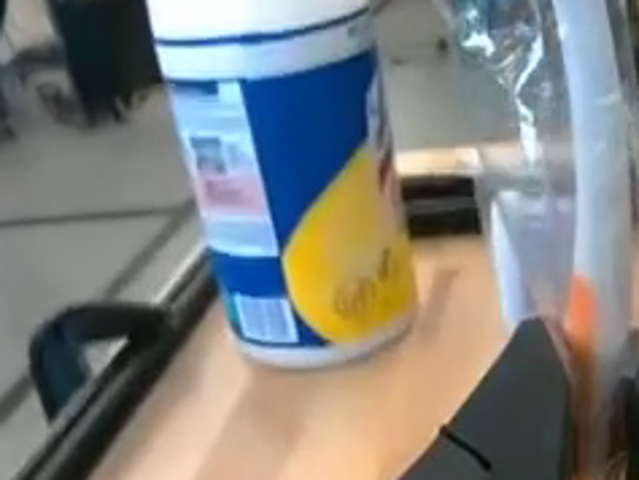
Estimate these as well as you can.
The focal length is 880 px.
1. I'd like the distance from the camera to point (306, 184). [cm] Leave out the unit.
40
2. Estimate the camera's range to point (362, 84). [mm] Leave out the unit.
401
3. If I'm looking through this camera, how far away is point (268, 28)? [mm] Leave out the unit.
376
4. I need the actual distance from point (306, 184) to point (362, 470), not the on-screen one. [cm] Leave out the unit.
13
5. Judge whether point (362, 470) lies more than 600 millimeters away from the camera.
no
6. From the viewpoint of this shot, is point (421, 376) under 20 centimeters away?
no
